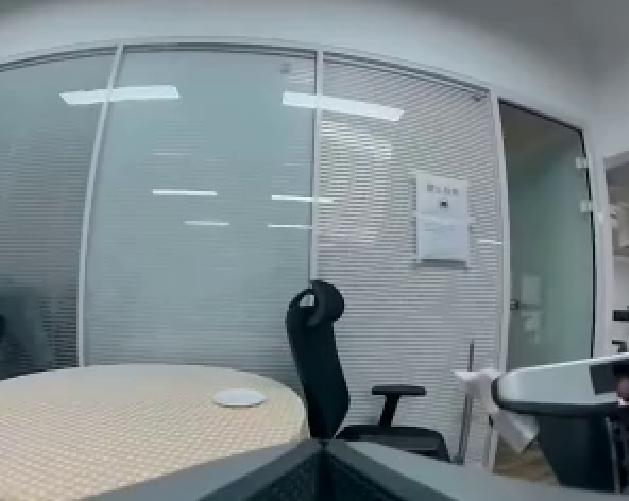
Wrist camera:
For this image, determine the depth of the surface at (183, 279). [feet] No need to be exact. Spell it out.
Five feet

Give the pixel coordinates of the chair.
(317, 351)

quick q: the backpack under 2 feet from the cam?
Can't see any backpack

